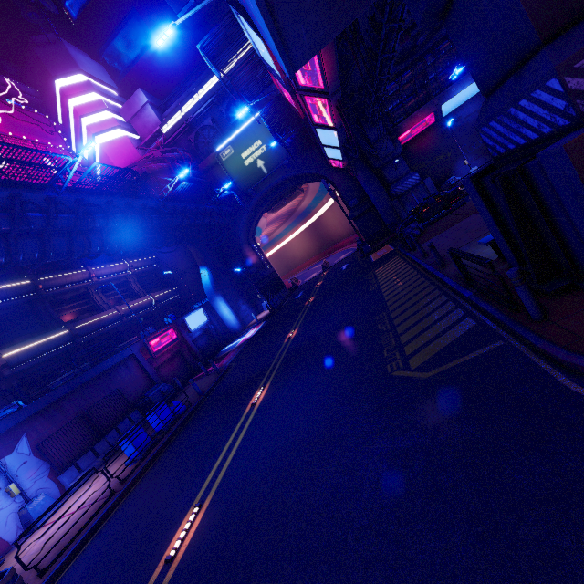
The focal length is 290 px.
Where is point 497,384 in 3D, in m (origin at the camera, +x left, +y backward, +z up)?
(-3.44, -4.89, -1.55)

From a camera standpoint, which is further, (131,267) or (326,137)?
(131,267)

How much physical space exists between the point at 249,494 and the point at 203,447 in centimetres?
433

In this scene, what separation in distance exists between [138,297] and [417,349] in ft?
105

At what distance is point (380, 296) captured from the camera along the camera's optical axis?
43.8 feet

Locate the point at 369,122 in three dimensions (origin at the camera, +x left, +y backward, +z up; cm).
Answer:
(-662, -2506, 1453)

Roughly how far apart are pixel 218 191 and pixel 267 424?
23511 mm

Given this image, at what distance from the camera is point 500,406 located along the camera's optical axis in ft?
14.7

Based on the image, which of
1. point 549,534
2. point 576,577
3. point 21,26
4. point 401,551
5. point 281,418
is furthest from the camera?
point 21,26

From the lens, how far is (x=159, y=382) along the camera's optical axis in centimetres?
2130

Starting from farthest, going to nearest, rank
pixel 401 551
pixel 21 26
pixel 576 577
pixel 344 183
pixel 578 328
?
pixel 21 26 → pixel 344 183 → pixel 578 328 → pixel 401 551 → pixel 576 577

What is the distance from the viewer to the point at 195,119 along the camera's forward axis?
35781 mm

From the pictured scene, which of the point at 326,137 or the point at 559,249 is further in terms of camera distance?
the point at 326,137

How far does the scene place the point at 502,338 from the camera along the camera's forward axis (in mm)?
5836

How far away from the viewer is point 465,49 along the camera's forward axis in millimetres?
6117

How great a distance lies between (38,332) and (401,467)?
27.5 metres

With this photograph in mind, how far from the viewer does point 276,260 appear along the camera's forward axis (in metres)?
76.6

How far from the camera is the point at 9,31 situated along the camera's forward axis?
133ft

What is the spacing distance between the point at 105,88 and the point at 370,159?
3699 centimetres

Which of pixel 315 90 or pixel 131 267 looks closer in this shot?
pixel 315 90

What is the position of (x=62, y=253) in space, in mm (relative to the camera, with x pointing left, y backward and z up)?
(12182, -15500, 2059)

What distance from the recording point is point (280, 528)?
489 centimetres

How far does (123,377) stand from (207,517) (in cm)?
1626
